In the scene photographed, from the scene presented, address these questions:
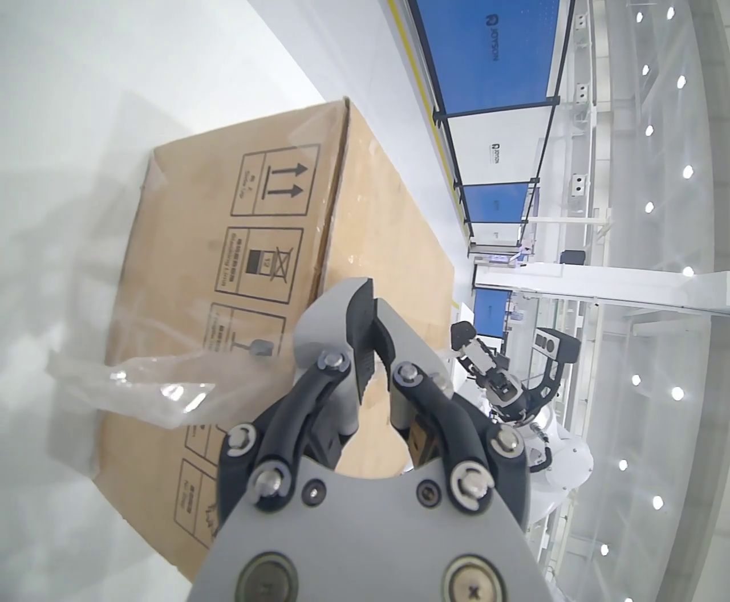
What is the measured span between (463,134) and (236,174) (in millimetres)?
3396

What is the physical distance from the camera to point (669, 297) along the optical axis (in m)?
4.113

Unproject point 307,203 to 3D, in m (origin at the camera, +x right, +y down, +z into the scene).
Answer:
(-0.028, -0.042, 0.115)

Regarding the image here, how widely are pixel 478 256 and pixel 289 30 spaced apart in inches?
220.70

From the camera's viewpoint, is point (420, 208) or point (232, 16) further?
point (420, 208)

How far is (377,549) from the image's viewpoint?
4.9 cm

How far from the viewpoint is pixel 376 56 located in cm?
157.5

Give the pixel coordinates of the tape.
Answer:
(132, 386)

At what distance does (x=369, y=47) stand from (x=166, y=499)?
6.770ft

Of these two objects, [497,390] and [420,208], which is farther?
[420,208]

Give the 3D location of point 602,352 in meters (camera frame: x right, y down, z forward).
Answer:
(4.691, 1.052, 5.389)

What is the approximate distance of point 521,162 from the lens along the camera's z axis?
10.234 feet

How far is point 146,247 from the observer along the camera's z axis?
0.541 feet

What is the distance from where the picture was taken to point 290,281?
0.370 ft

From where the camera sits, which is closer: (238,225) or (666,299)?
(238,225)

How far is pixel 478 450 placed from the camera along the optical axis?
65 mm

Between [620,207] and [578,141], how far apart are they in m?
1.494

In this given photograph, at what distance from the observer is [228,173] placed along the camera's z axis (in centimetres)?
13.8
